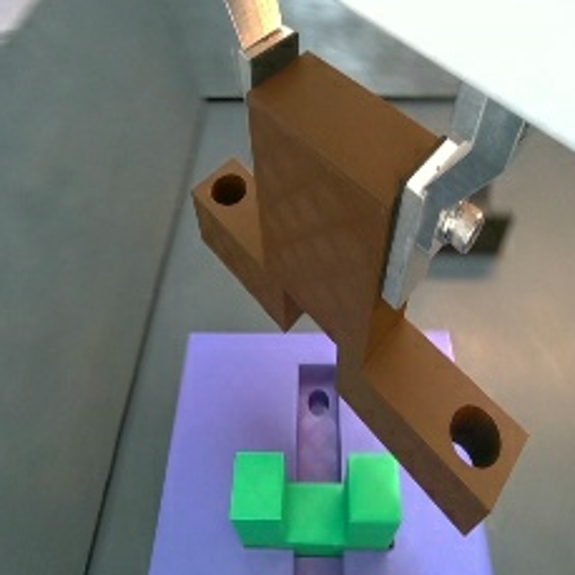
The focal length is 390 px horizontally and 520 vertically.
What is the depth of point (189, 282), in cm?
44.8
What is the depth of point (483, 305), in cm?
42.1
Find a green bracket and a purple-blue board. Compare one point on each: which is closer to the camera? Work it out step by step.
Green bracket: at (360, 513), depth ≈ 22.7 cm
Purple-blue board: at (239, 392), depth ≈ 32.3 cm
Depths: 22.7 < 32.3
Closer: green bracket
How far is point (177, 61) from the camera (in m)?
0.58
